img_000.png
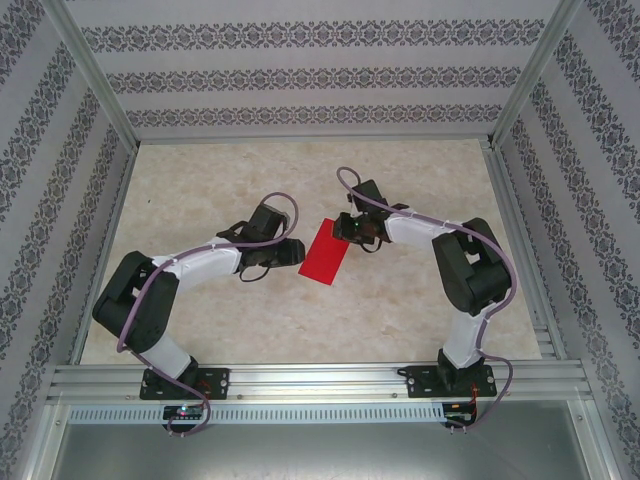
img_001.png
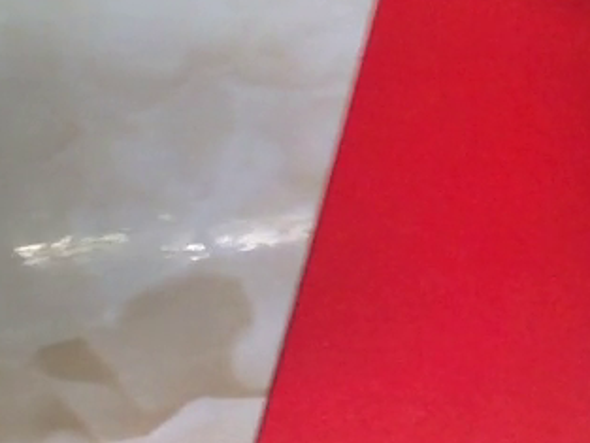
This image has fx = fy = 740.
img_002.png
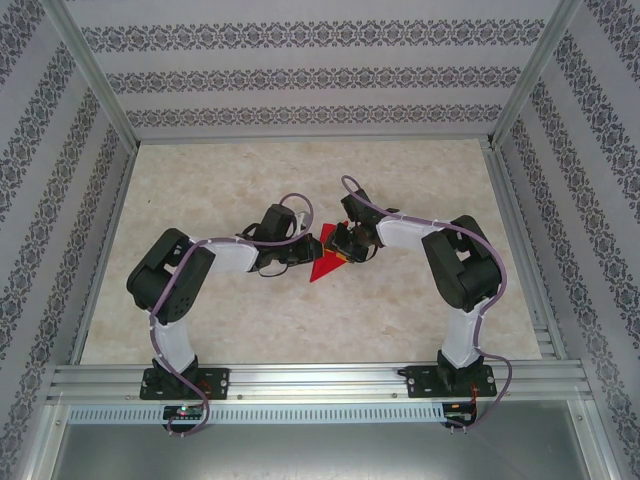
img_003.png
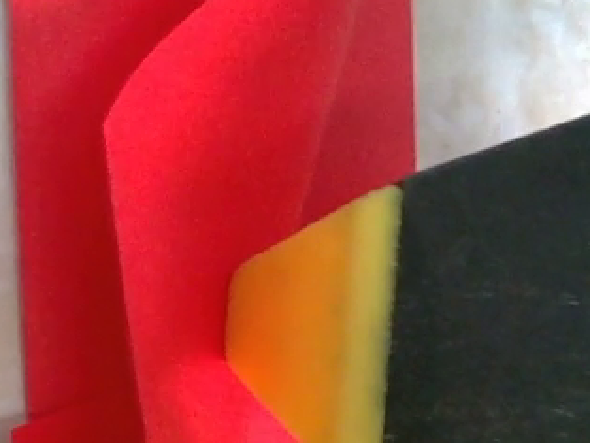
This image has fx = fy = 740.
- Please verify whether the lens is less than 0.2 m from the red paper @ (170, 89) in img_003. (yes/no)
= yes
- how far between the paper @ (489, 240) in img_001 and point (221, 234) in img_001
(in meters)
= 0.064
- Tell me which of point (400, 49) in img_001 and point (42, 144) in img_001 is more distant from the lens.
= point (400, 49) in img_001
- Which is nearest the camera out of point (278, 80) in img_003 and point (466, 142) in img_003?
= point (278, 80) in img_003
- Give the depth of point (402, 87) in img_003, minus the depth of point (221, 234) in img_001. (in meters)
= 0.024
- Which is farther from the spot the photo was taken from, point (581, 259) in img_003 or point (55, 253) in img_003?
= point (55, 253) in img_003
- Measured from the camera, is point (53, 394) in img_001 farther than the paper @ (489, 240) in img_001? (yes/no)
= no
